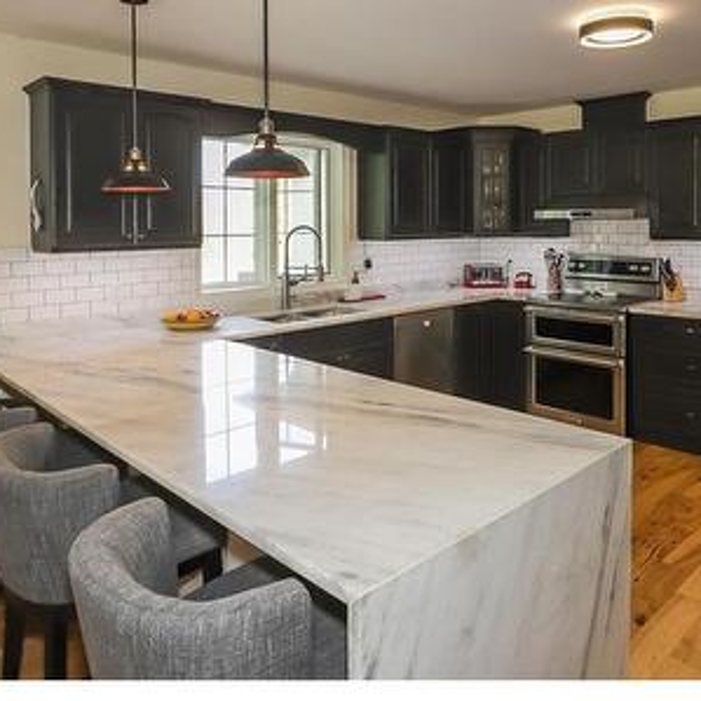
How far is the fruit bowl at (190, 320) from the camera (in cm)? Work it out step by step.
Opposite edges: (161, 319), (220, 319)
Physical size ≈ 30.0 cm
Apparent size = 220 - 161 = 59 px
Focal length ≈ 680 px
Depth = focal length * physical size / apparent size = 680 * 30.0 / 59 = 345.8 cm
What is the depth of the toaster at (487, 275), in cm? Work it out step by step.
Opposite edges: (462, 275), (506, 275)
Physical size ≈ 37.7 cm
Apparent size = 506 - 462 = 44 px
Depth = focal length * physical size / apparent size = 680 * 37.7 / 44 = 582.6 cm
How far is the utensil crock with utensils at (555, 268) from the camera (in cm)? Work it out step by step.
Opposite edges: (554, 248), (554, 295)
Physical size ≈ 37.7 cm
Apparent size = 295 - 248 = 47 px
Depth = focal length * physical size / apparent size = 680 * 37.7 / 47 = 545.4 cm
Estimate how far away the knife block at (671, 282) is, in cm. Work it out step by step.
Opposite edges: (669, 258), (672, 302)
Physical size ≈ 30.4 cm
Apparent size = sqrt((672 - 669)^2 + (302 - 258)^2) = 44 px
Depth = focal length * physical size / apparent size = 680 * 30.4 / 44 = 469.8 cm
